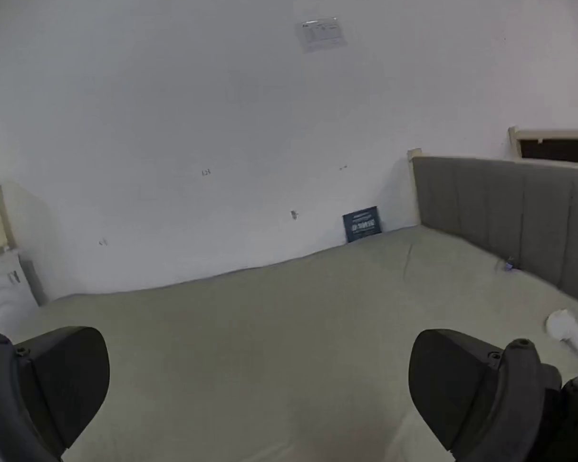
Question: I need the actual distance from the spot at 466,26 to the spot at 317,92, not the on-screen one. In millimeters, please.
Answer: 1094 mm

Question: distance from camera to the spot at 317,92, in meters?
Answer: 1.099 m

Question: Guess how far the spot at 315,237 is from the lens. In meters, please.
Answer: 1.266 m

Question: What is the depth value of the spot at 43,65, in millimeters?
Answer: 864 mm

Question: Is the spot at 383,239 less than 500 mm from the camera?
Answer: no

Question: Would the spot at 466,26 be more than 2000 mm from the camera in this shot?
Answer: no

